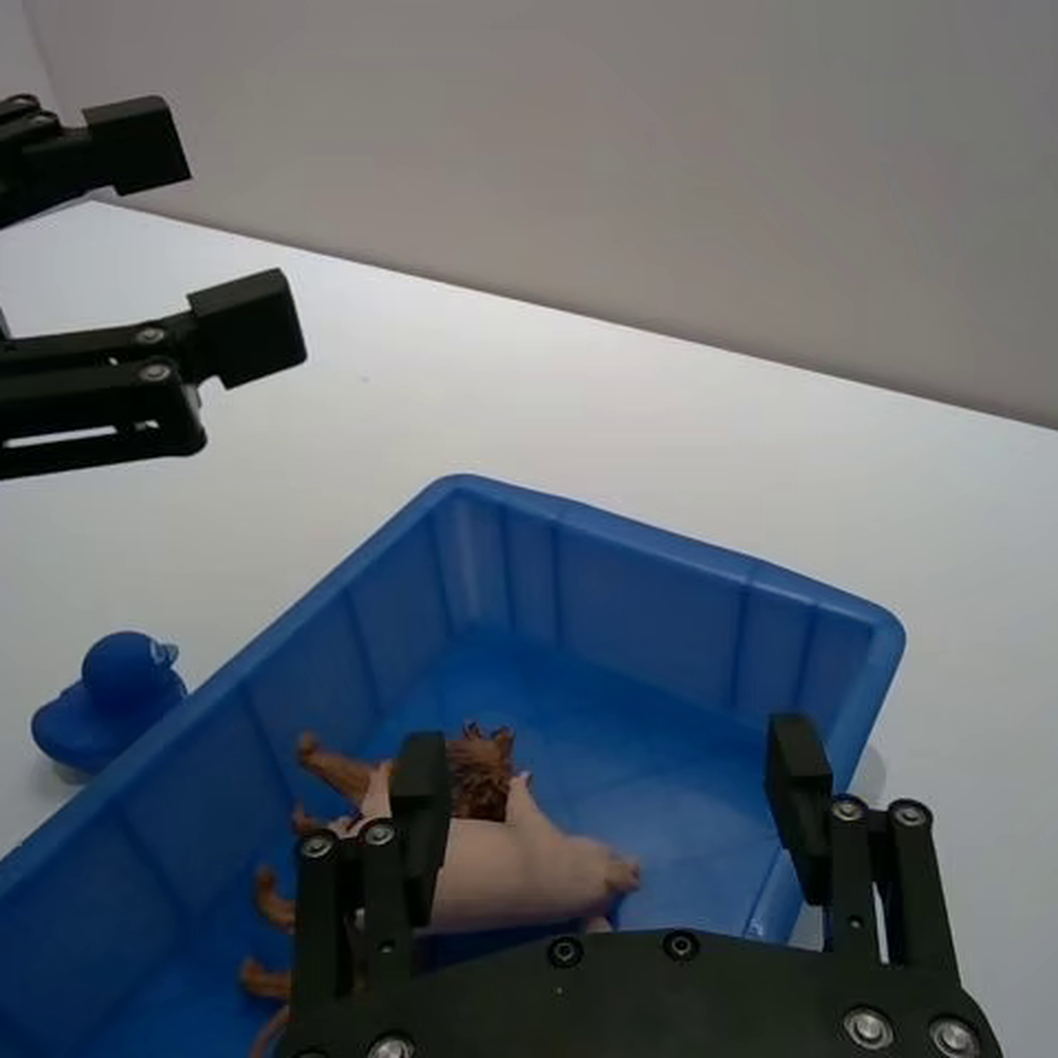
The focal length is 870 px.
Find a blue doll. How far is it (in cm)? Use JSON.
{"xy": [102, 693], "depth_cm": 30.5}
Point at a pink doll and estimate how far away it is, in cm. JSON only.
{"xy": [521, 865], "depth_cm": 24.1}
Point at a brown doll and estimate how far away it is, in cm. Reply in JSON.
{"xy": [472, 768], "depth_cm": 27.5}
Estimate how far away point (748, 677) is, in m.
0.31
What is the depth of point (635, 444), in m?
0.46
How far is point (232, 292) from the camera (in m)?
0.17
